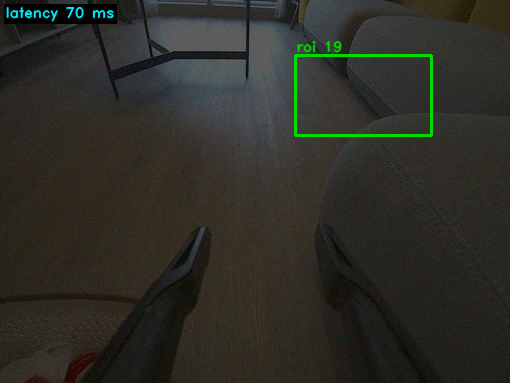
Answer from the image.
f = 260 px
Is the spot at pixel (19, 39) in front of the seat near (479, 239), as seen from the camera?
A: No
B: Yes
A
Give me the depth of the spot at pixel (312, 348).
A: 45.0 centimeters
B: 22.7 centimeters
A
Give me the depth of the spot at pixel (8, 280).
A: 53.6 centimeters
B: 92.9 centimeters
A
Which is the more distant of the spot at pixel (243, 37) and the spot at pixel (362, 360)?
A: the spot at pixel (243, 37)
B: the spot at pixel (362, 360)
A
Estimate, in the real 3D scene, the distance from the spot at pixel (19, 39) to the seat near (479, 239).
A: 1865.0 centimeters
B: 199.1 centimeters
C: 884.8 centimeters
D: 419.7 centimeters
B
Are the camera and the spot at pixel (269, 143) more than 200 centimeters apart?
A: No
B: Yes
A
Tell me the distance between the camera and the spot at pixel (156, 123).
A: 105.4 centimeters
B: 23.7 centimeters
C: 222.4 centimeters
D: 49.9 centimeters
A
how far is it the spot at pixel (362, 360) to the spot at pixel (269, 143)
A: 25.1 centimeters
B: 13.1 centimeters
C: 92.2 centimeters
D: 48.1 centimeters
C
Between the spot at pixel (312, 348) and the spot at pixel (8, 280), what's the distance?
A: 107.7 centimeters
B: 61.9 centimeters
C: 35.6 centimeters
B
